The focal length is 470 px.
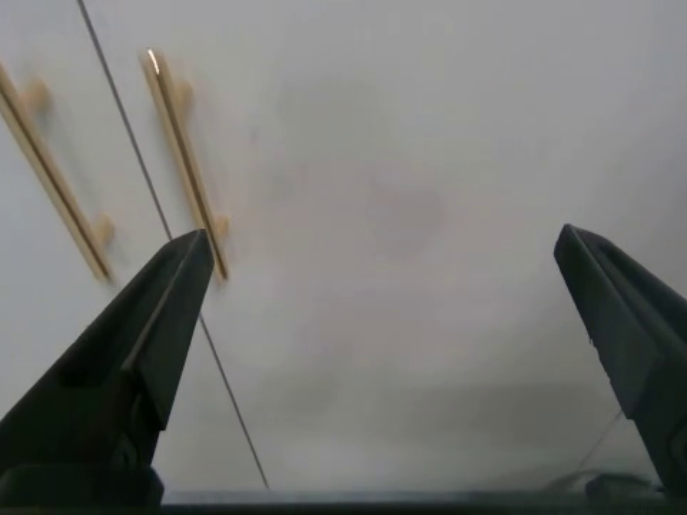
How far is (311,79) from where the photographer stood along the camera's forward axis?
226 mm

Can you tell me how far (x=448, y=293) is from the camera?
338 millimetres

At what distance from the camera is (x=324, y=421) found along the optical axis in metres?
0.50

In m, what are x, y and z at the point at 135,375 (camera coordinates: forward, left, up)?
(0.083, 0.037, -0.021)

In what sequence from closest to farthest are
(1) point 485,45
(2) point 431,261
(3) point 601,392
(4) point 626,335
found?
(4) point 626,335 → (1) point 485,45 → (2) point 431,261 → (3) point 601,392

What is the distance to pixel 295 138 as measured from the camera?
0.819 feet

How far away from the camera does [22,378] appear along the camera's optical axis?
1.440 feet

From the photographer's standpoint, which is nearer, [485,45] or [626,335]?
[626,335]

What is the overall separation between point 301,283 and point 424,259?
89mm

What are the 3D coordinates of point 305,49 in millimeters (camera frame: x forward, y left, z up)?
(216, 18, 97)

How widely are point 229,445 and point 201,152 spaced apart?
1.340 ft

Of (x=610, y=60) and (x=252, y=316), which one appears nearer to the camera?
(x=610, y=60)

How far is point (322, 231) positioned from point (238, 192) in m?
0.06

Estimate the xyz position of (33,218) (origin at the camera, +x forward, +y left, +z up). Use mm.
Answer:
(293, 195, 25)

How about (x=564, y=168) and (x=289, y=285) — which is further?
(x=289, y=285)

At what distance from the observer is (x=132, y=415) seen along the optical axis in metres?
0.08

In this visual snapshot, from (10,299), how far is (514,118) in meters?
0.38

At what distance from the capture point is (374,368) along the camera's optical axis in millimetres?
414

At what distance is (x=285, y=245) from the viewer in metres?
0.31

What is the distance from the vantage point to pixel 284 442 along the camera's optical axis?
1.769 feet

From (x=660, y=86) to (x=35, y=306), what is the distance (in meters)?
0.43

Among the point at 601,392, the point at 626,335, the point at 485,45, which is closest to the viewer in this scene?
the point at 626,335

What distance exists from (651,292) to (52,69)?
0.26 m
